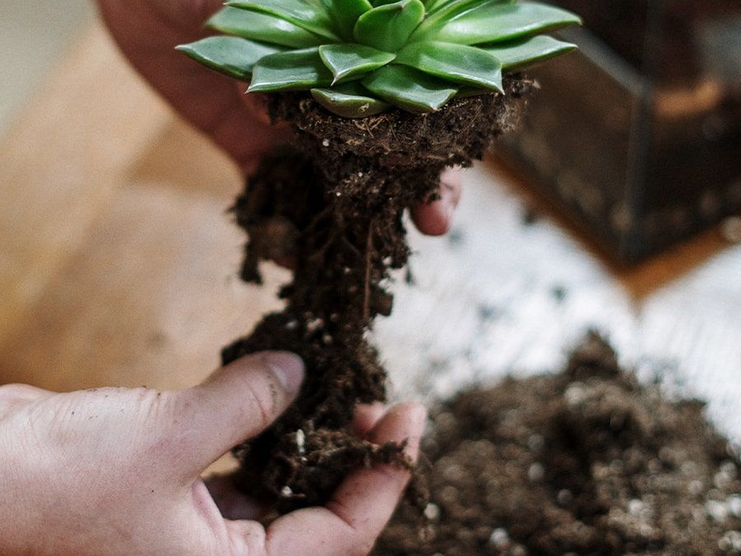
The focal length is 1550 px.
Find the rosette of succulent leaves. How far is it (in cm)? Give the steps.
Location: (380, 13)
Opposite edges: (180, 48), (577, 16)
Span in the image = √((577 − 180)² + (48 − 16)²) = 398 px
Physical span ≈ 12.5 cm
Distance = focal length × physical span / span in the image = 1550 × 12.5 / 398 = 48.7 cm
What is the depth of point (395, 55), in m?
0.481
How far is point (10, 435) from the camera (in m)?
0.489
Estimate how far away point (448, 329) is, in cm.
63.5
